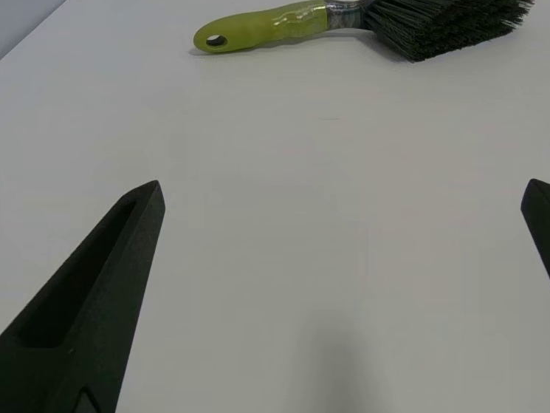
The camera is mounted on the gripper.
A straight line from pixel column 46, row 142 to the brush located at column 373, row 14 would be 281 millimeters long.
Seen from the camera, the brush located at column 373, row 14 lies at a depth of 413 millimeters.
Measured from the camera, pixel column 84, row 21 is 495 millimeters away.
